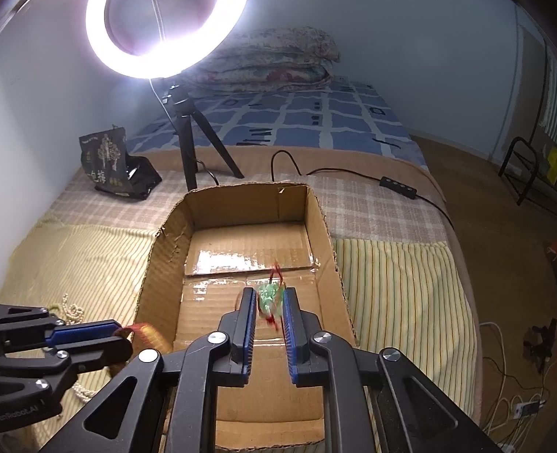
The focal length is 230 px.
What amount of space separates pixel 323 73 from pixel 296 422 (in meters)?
1.079

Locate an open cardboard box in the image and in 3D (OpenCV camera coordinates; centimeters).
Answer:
[164,271], at (-12.2, 4.8, 21.7)

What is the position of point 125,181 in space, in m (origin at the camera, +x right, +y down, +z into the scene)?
(-0.282, -0.087, 0.343)

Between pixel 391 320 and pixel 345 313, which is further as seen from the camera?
pixel 391 320

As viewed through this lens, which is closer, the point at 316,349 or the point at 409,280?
the point at 316,349

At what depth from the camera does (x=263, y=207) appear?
0.291 metres

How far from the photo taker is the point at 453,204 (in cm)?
84.1

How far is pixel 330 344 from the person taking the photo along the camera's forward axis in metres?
0.073

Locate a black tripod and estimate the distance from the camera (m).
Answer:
(190,154), 0.312 m

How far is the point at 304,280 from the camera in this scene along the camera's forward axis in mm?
244

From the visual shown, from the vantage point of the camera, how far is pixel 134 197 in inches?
14.89

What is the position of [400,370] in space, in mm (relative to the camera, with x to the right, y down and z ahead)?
(41, 47, 55)

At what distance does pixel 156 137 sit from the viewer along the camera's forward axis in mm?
635

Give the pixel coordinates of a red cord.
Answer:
(271, 322)

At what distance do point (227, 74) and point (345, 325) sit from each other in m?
1.082

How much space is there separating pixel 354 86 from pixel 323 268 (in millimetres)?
1208

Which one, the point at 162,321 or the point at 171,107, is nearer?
the point at 162,321

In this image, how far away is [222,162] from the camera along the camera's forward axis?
44.3cm

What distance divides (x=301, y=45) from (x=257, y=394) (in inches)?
41.19

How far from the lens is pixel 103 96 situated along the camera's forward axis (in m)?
0.527
